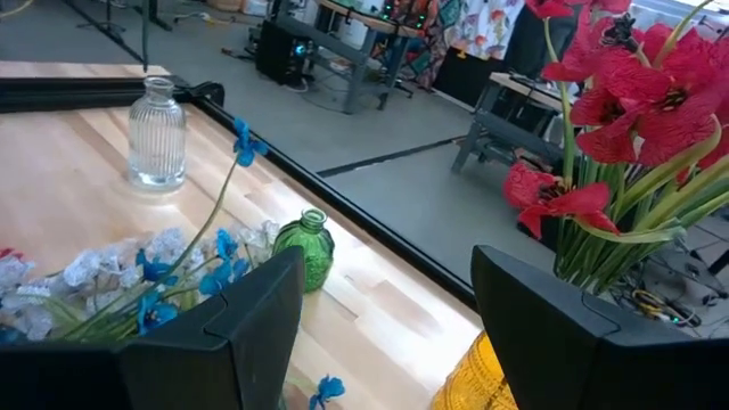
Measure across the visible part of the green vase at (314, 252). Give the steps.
True size ≈ 6.4 cm
Opposite edges: (290, 222), (328, 270)
Size in the image = sqrt((328 - 290)^2 + (270 - 222)^2) = 61 px
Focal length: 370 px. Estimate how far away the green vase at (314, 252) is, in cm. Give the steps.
Distance from the camera = focal length * true size / size in the image = 370 * 6.4 / 61 = 38.8 cm
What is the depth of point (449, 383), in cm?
31.3
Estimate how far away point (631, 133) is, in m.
0.143
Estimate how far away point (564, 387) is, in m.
0.067
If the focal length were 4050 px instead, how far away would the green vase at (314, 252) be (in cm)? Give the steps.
Distance from the camera = focal length * true size / size in the image = 4050 * 6.4 / 61 = 424.9 cm
